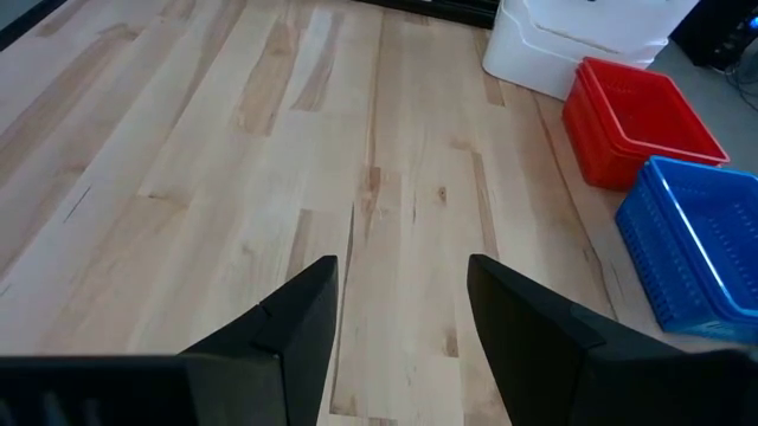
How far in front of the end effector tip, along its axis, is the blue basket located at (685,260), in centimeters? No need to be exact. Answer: Roughly 17 cm ahead of the tips.
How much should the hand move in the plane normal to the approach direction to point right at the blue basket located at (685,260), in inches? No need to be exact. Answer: Move the gripper 9 in to the right and 3 in down.
